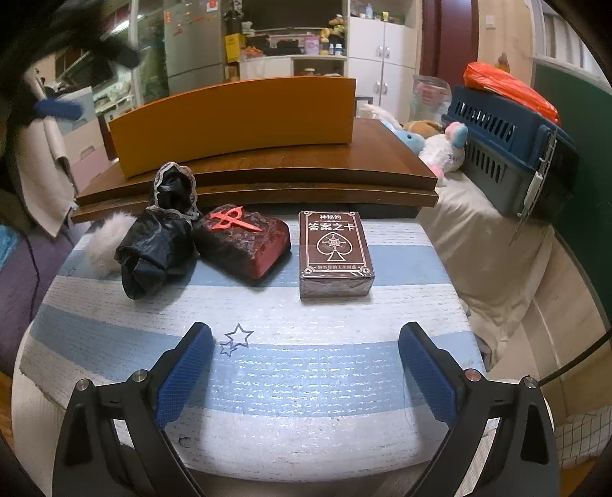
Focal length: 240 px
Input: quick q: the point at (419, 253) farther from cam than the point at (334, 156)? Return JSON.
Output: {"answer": false}
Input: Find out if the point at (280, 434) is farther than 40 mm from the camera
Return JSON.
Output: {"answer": true}
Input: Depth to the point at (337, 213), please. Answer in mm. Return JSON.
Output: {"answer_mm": 152}
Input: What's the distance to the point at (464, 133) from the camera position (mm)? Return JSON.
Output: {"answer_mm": 440}
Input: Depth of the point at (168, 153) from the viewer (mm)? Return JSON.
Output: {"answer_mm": 179}
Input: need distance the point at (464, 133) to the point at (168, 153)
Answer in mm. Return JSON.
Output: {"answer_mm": 641}
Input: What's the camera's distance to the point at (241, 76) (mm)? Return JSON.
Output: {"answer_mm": 1465}
